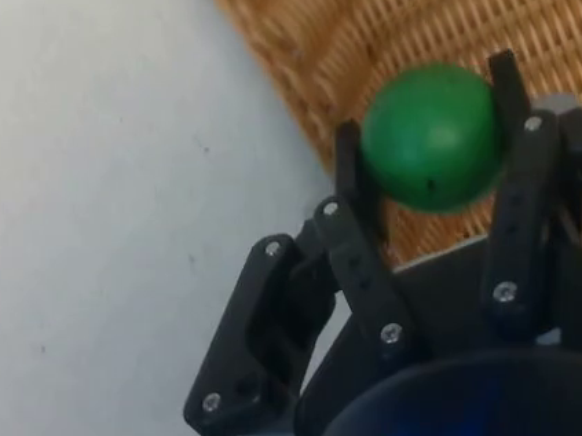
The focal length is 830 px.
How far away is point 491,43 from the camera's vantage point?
37.1cm

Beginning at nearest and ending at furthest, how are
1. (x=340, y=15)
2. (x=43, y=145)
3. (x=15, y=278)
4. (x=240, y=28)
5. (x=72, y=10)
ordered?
(x=240, y=28) < (x=340, y=15) < (x=72, y=10) < (x=43, y=145) < (x=15, y=278)

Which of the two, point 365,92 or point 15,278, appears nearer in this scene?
point 365,92

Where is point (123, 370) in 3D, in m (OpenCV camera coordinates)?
(-0.101, 0.092, 0.508)

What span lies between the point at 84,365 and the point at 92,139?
15.3 cm

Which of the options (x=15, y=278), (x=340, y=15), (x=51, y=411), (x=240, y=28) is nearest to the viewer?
(x=240, y=28)

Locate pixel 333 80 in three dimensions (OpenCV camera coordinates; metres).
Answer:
(0.018, -0.058, 0.352)

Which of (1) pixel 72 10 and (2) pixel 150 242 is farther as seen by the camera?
(2) pixel 150 242

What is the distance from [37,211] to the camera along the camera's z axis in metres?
0.45

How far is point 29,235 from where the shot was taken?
0.46 m

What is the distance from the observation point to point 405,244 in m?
0.38

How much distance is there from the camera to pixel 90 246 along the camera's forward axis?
0.46 meters

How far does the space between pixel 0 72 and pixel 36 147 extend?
0.04m

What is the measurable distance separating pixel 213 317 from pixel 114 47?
0.16 m

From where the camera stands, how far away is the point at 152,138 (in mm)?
424

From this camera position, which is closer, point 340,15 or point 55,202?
point 340,15

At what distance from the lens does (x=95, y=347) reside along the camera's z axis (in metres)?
0.50

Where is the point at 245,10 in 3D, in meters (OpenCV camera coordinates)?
(-0.017, -0.080, 0.325)

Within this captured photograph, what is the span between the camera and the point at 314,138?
13.77 inches

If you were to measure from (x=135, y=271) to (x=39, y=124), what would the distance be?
0.312ft

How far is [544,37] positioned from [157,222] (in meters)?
0.22

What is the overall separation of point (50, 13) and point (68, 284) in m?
0.15

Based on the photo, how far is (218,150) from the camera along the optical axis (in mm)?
425
